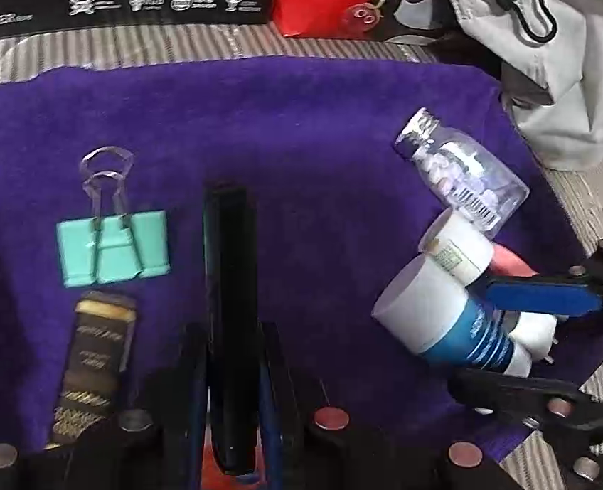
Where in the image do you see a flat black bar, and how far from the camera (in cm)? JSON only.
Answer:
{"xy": [231, 299], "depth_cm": 10.5}

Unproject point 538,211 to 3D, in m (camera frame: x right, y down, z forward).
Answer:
(0.158, -0.020, 0.258)

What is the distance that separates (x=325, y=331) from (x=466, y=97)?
191 millimetres

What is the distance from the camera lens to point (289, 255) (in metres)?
0.199

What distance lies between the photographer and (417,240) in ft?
0.757

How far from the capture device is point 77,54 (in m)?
0.216

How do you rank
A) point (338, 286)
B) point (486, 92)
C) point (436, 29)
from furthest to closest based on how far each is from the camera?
point (436, 29)
point (486, 92)
point (338, 286)

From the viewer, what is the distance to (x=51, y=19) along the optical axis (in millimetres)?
206

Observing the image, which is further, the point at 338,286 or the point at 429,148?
the point at 429,148

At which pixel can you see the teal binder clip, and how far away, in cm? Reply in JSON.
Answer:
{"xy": [114, 244], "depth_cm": 15.6}

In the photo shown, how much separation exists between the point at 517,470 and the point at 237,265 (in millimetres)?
203

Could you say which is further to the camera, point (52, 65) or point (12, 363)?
point (52, 65)

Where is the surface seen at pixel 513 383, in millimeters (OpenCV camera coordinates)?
(83, 53, 149)

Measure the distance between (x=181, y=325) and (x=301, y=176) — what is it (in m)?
0.099

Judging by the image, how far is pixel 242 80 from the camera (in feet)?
0.658

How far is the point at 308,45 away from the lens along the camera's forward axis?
0.287m

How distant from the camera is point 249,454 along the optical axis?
4.27 inches

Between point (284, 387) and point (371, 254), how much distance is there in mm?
132

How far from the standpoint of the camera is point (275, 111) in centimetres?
22.1
